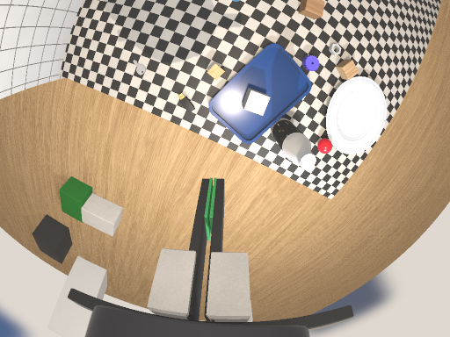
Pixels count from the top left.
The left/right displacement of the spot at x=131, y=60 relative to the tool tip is 21.0 cm to the left.
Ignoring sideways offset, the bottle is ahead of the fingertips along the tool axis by 20.0 cm.
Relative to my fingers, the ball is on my right.
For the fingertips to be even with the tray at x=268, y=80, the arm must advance 32.5 cm.
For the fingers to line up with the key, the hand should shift 18.8 cm to the left.
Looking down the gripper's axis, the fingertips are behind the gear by 31.3 cm.
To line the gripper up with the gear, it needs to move 18.3 cm to the right.
